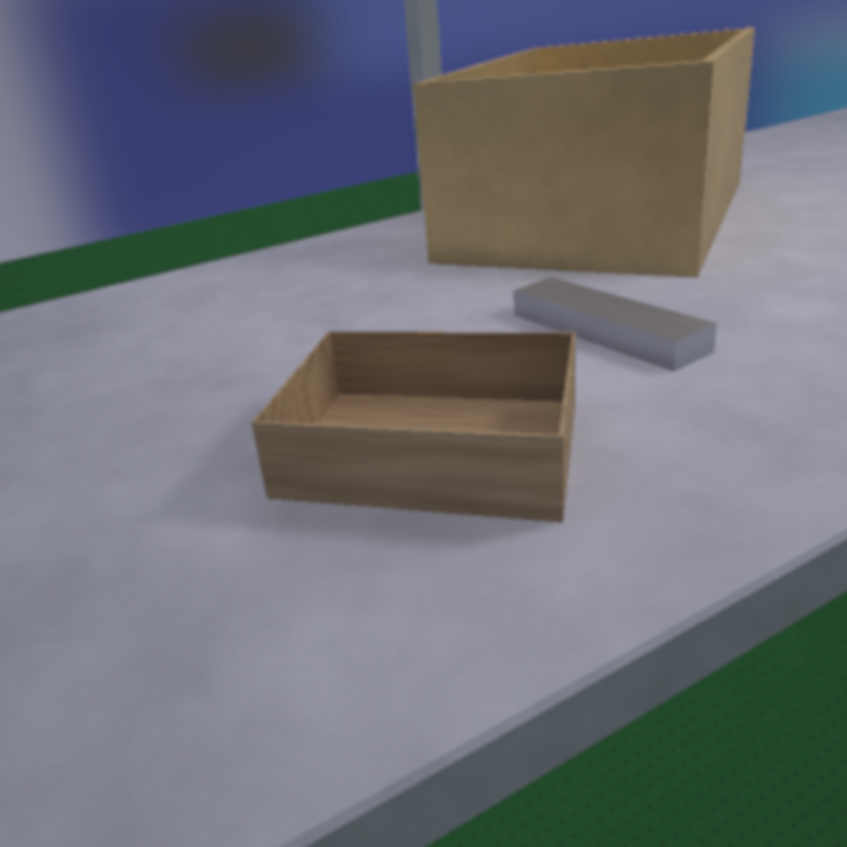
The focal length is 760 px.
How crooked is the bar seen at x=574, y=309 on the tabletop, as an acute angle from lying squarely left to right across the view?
53°
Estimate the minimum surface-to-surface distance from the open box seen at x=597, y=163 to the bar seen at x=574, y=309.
0.060 meters
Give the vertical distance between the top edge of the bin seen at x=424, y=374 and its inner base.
0.036 meters
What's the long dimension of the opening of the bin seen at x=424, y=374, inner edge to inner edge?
0.119 meters
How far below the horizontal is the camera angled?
29°
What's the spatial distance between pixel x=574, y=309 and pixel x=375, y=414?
0.138 meters
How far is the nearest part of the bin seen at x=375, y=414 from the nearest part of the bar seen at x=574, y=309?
0.058 meters
